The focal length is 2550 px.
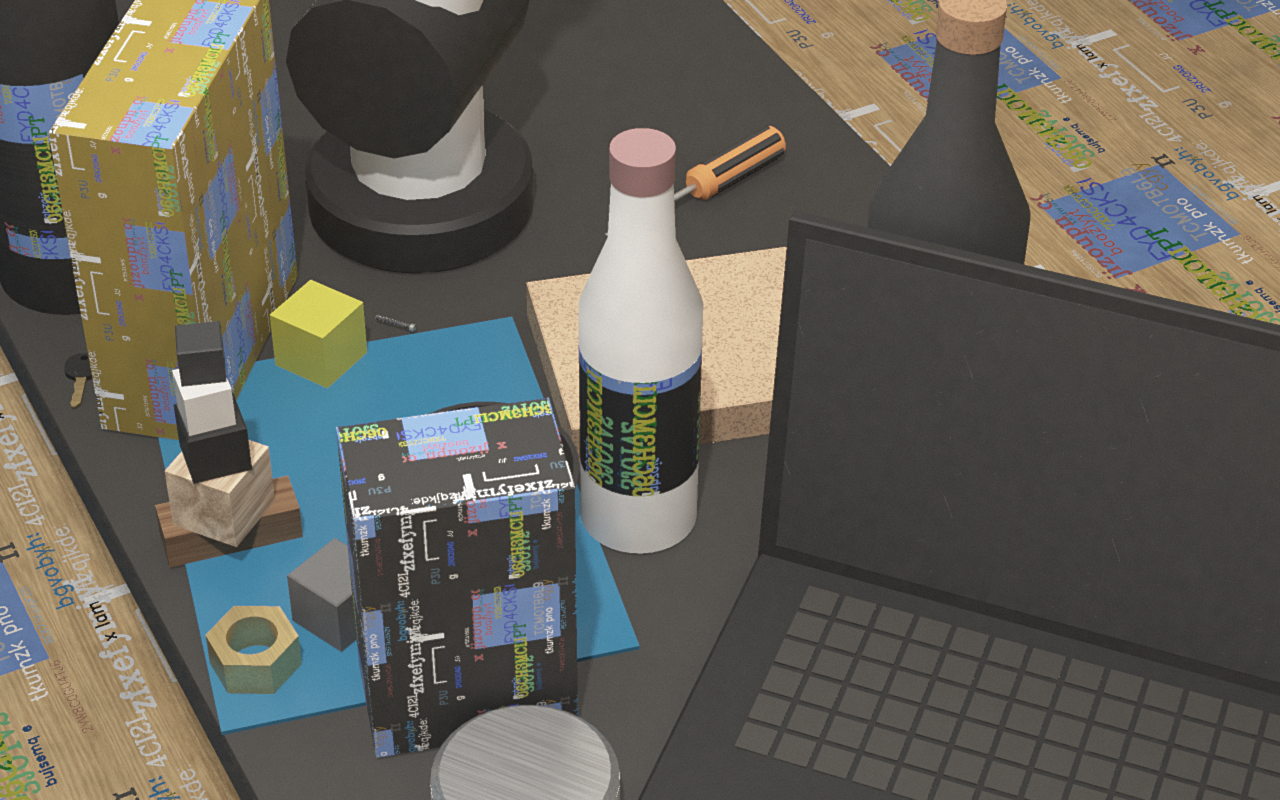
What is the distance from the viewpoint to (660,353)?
3.946ft

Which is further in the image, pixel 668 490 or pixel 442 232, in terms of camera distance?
pixel 442 232

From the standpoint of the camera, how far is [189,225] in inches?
49.50

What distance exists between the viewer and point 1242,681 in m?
1.21

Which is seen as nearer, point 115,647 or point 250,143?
point 250,143

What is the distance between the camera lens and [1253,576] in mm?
1176

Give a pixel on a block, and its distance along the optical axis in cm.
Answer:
[324, 595], 122.0 cm

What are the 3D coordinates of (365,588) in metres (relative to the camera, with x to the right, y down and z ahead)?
(-0.120, 0.082, 1.112)

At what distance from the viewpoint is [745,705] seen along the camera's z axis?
3.942ft

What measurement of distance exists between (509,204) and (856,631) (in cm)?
36.3

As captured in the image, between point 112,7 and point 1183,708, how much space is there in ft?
2.15

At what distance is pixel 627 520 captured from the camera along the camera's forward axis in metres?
1.27

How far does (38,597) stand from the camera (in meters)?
2.14

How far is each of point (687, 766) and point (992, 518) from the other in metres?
0.19

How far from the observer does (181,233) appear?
1.25 meters

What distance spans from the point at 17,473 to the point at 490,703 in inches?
46.37

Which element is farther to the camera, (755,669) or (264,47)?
(264,47)

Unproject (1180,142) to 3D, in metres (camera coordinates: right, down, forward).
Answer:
(0.560, -0.267, 2.637)
